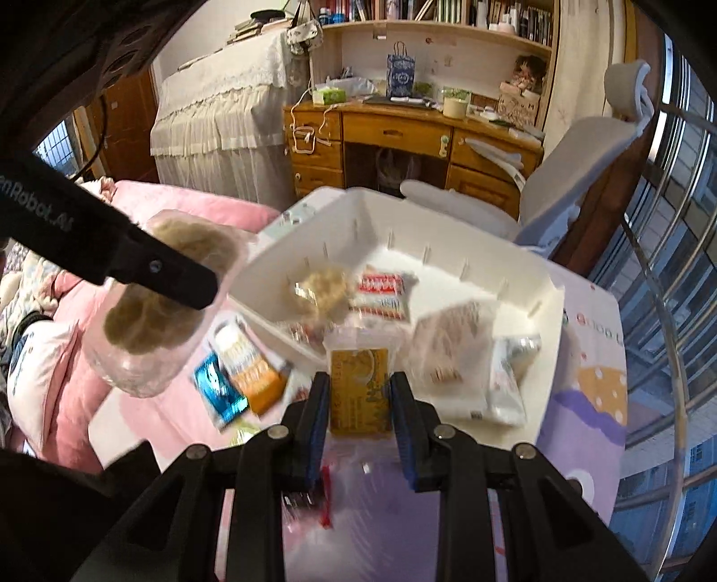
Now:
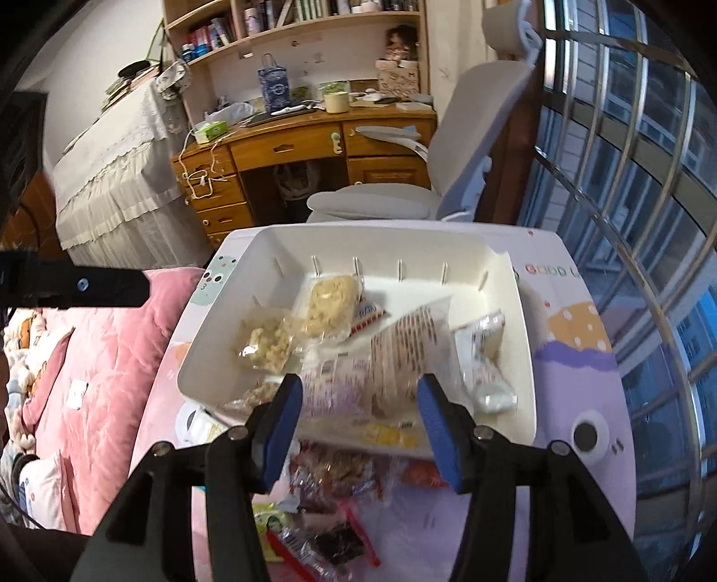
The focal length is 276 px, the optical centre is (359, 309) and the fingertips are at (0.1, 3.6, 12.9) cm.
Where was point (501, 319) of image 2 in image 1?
[537, 344]
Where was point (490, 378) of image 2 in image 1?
[508, 389]
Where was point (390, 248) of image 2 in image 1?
[462, 246]
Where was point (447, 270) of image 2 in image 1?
[505, 286]
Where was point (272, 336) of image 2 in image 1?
[326, 285]
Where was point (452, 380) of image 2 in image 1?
[478, 376]
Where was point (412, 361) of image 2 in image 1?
[447, 346]
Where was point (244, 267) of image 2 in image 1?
[323, 218]
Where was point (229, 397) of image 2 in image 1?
[271, 317]
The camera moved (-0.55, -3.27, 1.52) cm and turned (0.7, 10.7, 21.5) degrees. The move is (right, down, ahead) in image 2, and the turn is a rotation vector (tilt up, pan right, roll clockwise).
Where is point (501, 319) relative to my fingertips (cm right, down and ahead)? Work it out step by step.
In image 1: (537, 344)
Lens distortion: too large to triangulate
Depth by eye ≈ 25.6 cm
Right of the camera ≈ 14.5 cm
Down from the camera ≈ 1.1 cm
Offset = (right, down, depth) − fingertips = (14.5, 1.1, 25.6) − (0.1, 3.6, 12.9) = (14.4, -2.5, 12.7) cm
Between the fingers? no
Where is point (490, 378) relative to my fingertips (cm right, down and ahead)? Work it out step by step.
In image 1: (508, 389)
Lens distortion: too large to triangulate
Depth by eye ≈ 21.5 cm
Right of the camera ≈ 11.4 cm
Down from the camera ≈ 6.1 cm
Offset = (right, down, depth) − fingertips = (11.4, 6.1, 21.5) − (0.1, 3.6, 12.9) = (11.3, 2.5, 8.6) cm
Between the fingers? no
